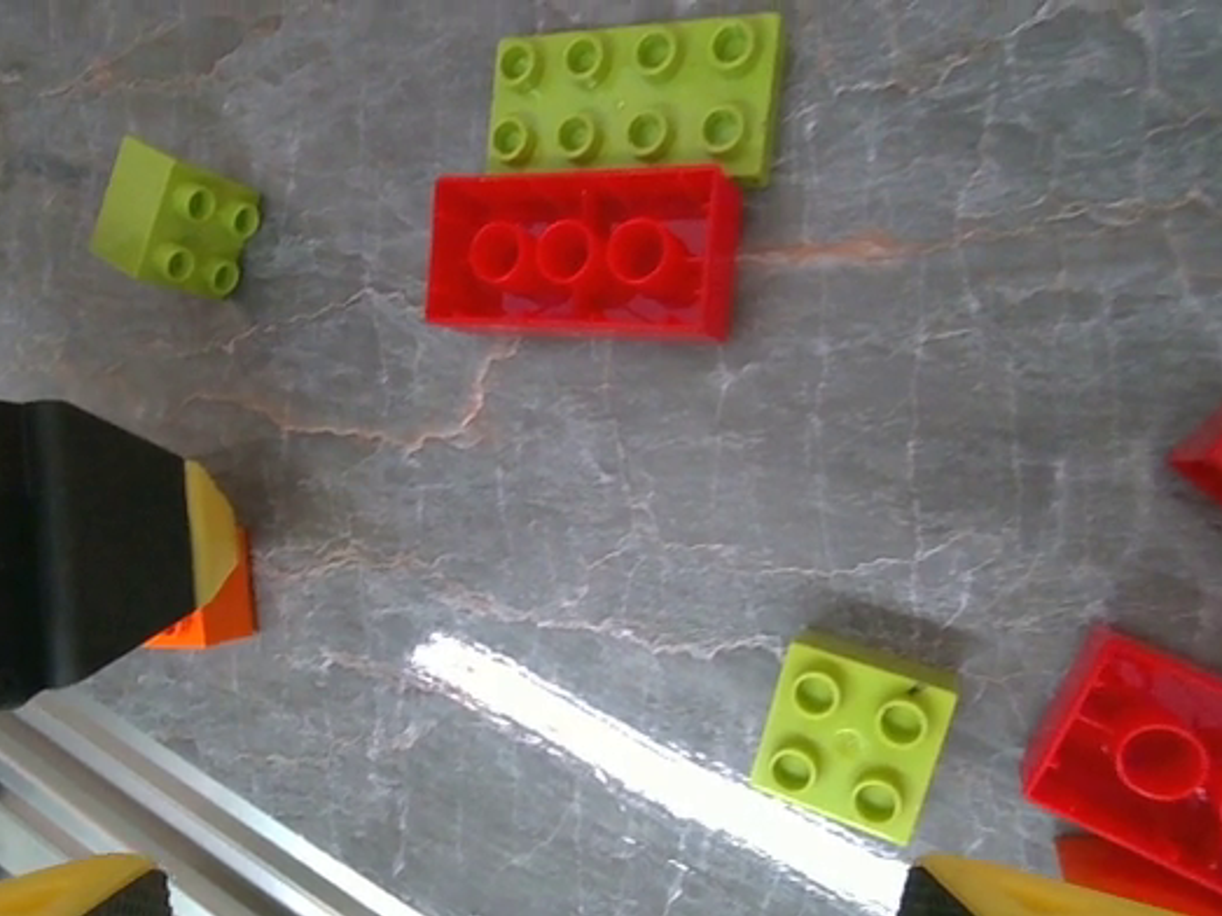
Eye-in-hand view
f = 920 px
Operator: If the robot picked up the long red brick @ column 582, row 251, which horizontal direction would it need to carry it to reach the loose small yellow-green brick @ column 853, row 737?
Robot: right
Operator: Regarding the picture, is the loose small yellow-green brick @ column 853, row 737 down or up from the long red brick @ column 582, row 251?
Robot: down
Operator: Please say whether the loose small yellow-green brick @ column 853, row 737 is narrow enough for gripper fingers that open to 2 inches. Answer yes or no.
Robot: yes
